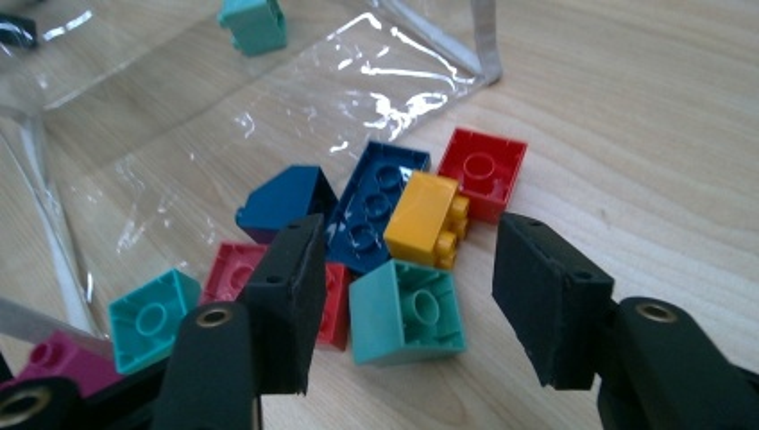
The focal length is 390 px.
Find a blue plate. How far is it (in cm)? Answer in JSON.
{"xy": [373, 205], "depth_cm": 17.7}
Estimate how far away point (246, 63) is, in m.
0.256
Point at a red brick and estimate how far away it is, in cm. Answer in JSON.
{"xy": [484, 169], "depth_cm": 16.8}
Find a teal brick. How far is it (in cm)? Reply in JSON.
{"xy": [407, 312], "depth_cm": 13.9}
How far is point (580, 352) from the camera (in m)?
0.072
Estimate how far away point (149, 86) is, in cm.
26.4
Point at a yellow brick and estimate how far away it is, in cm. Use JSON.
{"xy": [428, 217], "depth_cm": 14.6}
